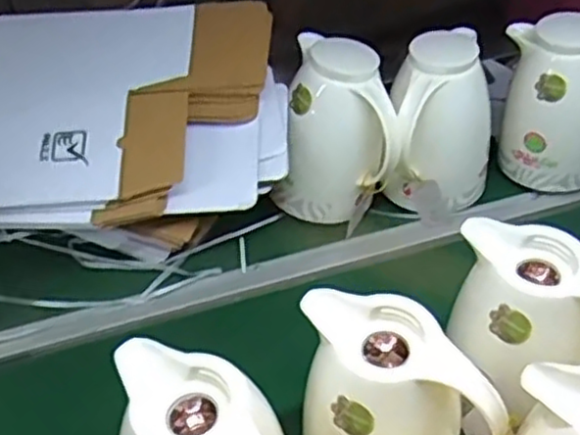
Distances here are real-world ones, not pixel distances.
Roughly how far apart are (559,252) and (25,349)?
0.588m

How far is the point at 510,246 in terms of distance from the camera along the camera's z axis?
68.0 cm

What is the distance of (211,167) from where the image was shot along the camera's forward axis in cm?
85.5

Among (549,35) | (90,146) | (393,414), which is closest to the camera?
(393,414)

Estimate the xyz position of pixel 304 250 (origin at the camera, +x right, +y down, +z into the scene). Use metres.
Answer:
(0.019, 0.044, 0.970)

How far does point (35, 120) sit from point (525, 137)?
0.637 meters

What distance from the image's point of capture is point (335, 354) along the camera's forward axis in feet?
1.912

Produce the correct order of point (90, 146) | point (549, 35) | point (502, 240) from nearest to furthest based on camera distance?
point (502, 240) → point (90, 146) → point (549, 35)

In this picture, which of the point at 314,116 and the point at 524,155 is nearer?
the point at 314,116

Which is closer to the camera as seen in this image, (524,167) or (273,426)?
(273,426)

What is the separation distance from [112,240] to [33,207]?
0.144m

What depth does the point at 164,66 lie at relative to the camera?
871 millimetres

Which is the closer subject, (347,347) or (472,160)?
(347,347)

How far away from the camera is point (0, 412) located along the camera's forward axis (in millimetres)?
785

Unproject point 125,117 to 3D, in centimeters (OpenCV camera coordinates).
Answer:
(-18.8, -11.5, 83.4)

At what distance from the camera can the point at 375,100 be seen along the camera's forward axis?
856mm

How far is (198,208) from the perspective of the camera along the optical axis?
0.839 m

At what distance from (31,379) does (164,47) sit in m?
0.416

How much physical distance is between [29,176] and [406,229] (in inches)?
18.85

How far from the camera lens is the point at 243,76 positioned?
0.871 meters

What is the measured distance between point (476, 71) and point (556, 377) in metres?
0.463

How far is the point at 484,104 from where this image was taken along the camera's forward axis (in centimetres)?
93.6

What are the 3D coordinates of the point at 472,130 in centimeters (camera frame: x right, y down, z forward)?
(24.2, -11.5, 94.4)
